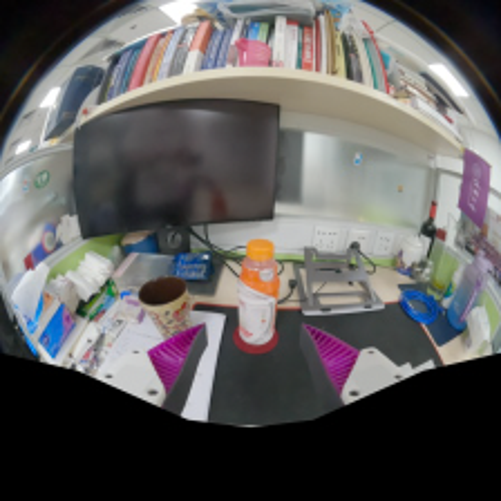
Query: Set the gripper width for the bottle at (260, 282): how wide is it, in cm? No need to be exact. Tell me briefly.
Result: roughly 6 cm
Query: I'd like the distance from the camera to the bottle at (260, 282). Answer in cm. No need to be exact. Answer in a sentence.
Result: I'd estimate 27 cm.
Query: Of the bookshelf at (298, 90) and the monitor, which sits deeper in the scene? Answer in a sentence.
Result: I think the monitor.
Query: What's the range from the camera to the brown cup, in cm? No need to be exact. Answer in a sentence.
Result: I'd say 35 cm.
